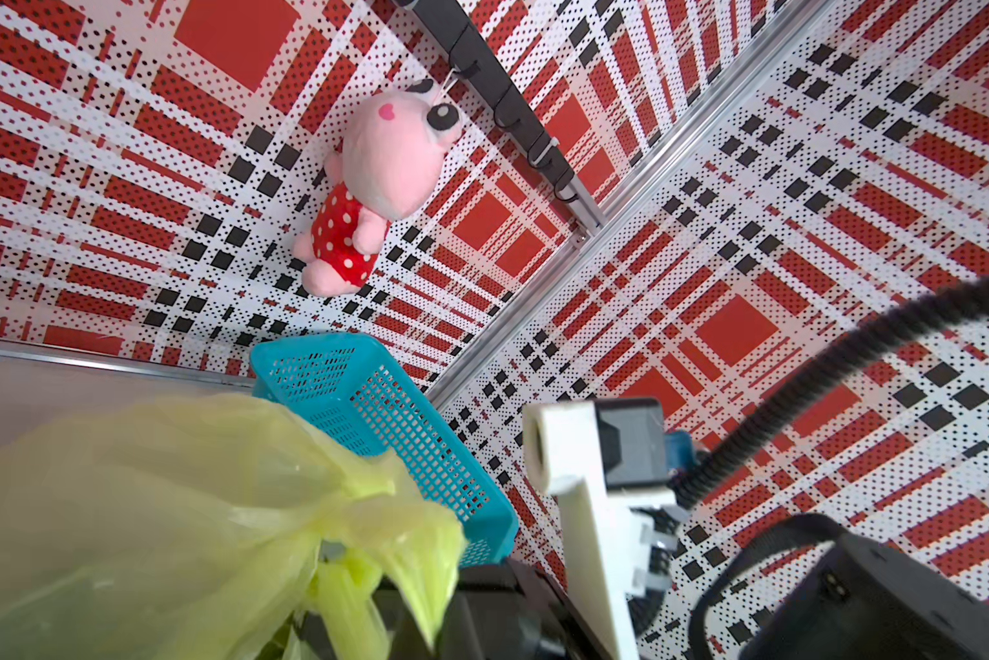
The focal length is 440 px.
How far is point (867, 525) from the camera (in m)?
0.495
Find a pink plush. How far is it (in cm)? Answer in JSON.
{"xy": [404, 130], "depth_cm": 36.1}
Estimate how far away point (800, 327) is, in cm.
55.8
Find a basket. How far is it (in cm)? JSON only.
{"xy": [335, 375], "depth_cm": 66.1}
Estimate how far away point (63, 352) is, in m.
0.452
